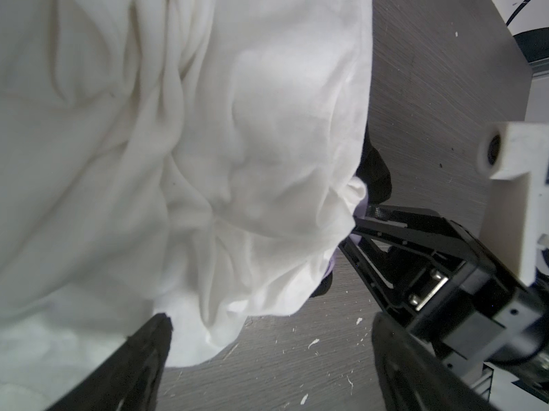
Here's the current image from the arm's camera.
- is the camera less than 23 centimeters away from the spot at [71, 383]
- Yes.
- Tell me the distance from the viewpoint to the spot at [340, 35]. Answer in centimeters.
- 12.4 centimeters.
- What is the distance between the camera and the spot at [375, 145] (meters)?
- 0.284 meters.
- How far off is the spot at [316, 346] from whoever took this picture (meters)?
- 0.265 meters.
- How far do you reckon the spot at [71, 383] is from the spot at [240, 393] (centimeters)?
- 13.5 centimeters.
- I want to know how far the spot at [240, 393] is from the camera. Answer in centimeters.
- 21.6 centimeters.
